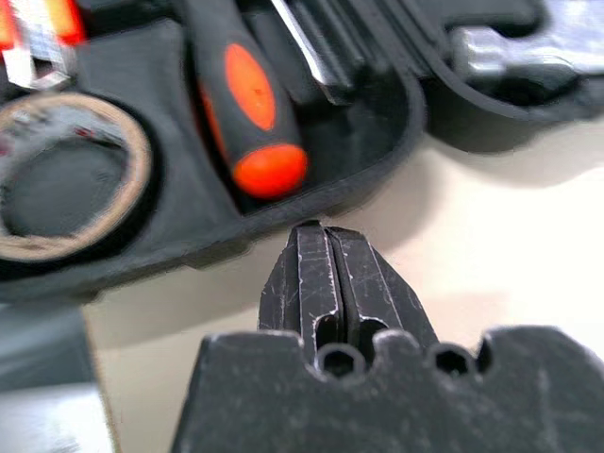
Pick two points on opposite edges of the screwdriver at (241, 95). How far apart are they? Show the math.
Actual size ≈ 2.5 cm
Edges: (205, 107), (279, 84)
Size in the image = √((279 - 205)² + (107 - 84)²) = 77 px
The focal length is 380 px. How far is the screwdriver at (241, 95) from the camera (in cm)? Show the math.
Depth = focal length × actual size / size in the image = 380 × 2.5 / 77 = 12.3 cm
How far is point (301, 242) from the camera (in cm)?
8.6
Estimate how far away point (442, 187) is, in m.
0.128
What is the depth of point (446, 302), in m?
0.115
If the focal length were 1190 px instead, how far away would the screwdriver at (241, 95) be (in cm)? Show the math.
Depth = focal length × actual size / size in the image = 1190 × 2.5 / 77 = 38.6 cm
